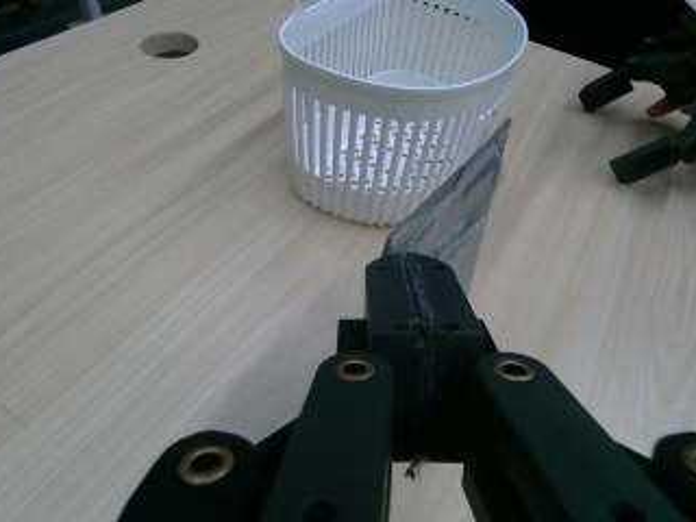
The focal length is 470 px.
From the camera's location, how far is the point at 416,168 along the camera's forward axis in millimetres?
261

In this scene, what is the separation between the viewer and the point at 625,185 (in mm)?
350

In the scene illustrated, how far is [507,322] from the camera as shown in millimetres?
262

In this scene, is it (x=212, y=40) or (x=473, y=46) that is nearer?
(x=473, y=46)

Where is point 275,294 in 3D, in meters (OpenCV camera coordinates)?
(-0.040, 0.019, 0.262)

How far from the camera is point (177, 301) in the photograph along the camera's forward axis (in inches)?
10.03

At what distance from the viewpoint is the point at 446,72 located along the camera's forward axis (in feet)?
1.153

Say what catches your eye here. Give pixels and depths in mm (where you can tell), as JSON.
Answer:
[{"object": "tube", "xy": [460, 203]}, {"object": "basket", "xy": [396, 103], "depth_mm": 223}]

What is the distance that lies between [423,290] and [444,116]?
16.4 centimetres

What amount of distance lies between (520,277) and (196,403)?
195 millimetres

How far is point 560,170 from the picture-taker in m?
0.355

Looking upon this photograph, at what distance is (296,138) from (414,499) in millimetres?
194

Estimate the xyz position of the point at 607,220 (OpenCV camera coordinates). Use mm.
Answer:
(182, -28, 324)

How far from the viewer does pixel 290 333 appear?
0.248m

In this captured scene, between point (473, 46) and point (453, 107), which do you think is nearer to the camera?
point (453, 107)

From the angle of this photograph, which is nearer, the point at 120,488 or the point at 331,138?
the point at 120,488

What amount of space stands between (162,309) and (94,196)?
102 mm

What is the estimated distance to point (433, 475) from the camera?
8.19 inches
